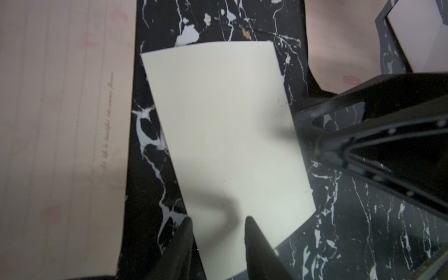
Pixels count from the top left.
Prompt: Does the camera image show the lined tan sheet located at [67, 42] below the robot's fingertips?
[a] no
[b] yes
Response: a

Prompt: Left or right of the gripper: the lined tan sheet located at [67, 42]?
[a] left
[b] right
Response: a

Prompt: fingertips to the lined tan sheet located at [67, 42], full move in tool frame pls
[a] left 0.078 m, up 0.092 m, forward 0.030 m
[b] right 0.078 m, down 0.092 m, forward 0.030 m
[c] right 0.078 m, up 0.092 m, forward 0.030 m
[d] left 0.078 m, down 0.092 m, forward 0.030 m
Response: a

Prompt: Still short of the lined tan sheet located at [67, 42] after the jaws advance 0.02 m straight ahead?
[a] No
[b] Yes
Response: b

